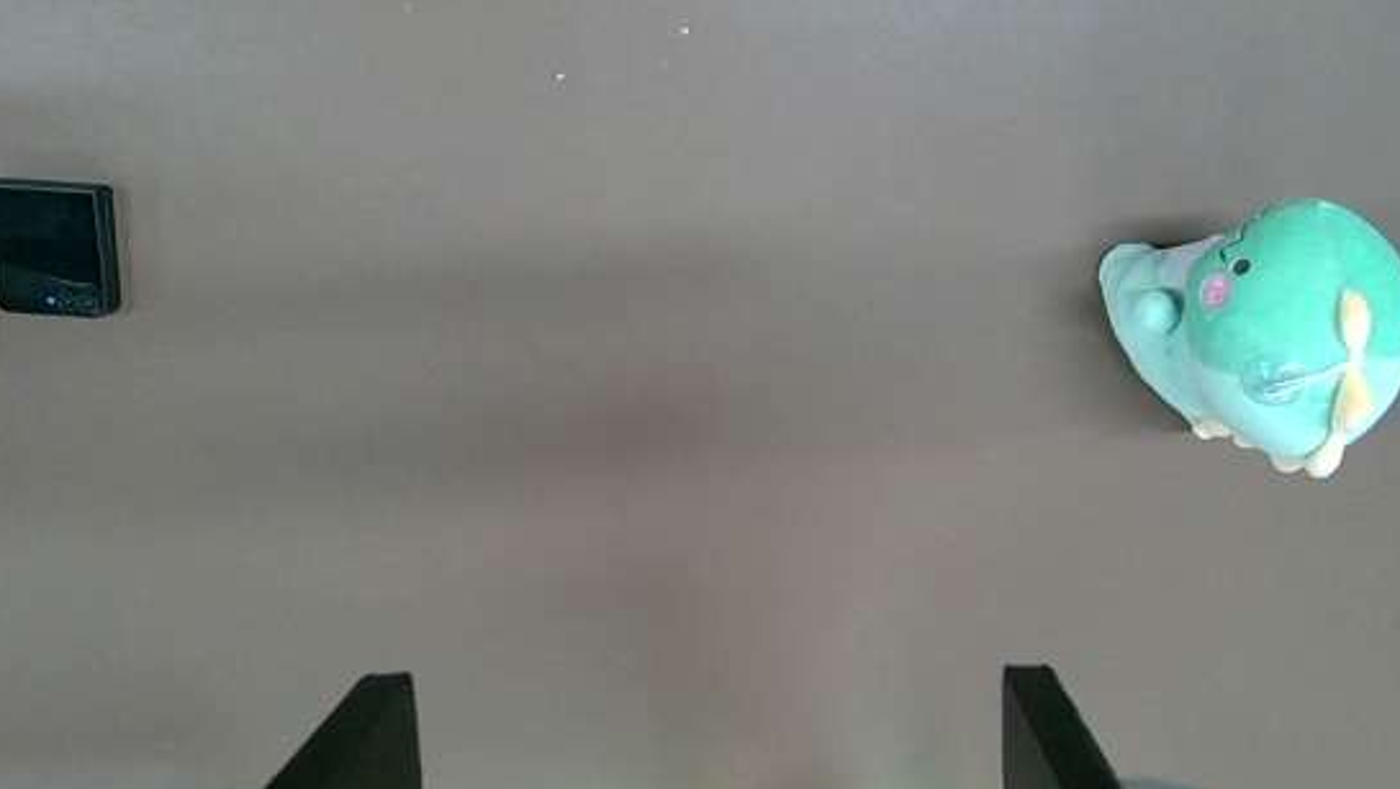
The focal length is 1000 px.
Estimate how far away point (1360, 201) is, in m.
0.605
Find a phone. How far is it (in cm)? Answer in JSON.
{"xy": [55, 250], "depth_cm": 61.2}
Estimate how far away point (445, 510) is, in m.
0.668
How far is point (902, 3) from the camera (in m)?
0.583
